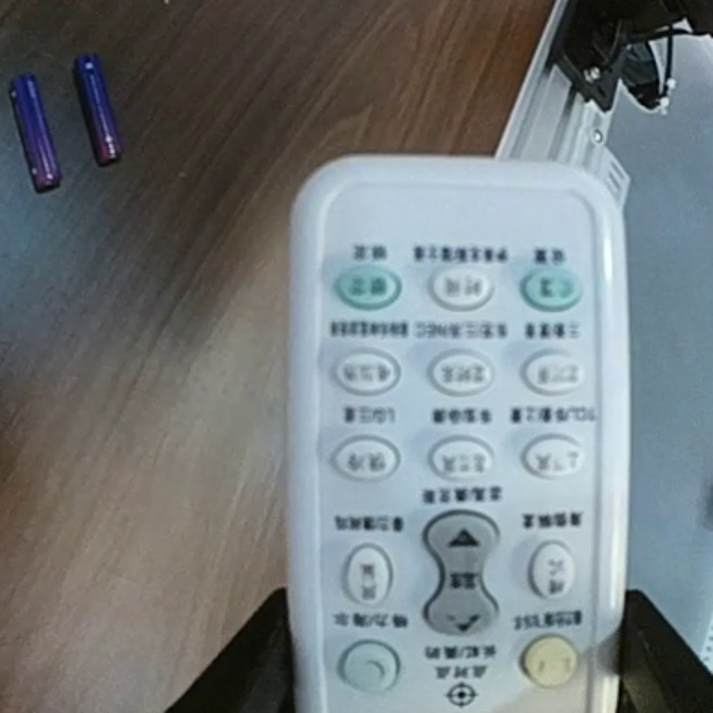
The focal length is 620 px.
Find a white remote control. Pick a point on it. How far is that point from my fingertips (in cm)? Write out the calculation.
Where the fingertips would meet: pixel (456, 623), depth ≈ 9.3 cm
White remote control: pixel (460, 410), depth ≈ 7.9 cm
Forward = object depth − fingertip depth = 7.9 − 9.3 = -1.4 cm
Right of the fingertips ≈ 0.0 cm
Down from the fingertips ≈ -3.9 cm
Distance = √(forward² + right² + down²) = √((-1.4)² + 0.0² + (-3.9)²) = 4.1 cm
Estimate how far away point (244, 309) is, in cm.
24.9
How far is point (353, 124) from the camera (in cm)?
29.5
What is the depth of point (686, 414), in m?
0.507
